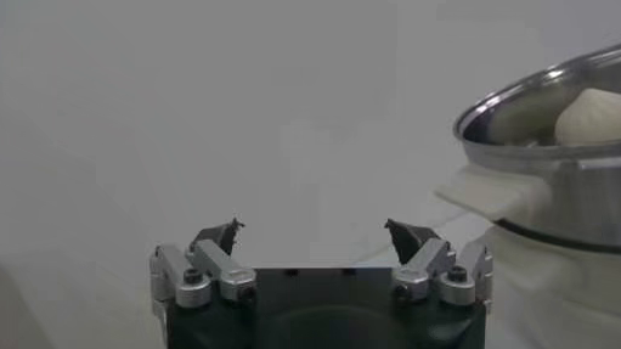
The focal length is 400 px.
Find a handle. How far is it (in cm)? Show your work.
Pixel: (500, 195)
Edge pixels: (443, 185), (545, 204)
Size in pixels = √((545 − 443)² + (204 − 185)²) = 104 px
True size ≈ 7.4 cm
Distance = focal length × true size ÷ size in pixels = 400 × 7.4 ÷ 104 = 28.5 cm
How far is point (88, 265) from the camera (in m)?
0.63
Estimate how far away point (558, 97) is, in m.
0.43
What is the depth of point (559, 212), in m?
0.25
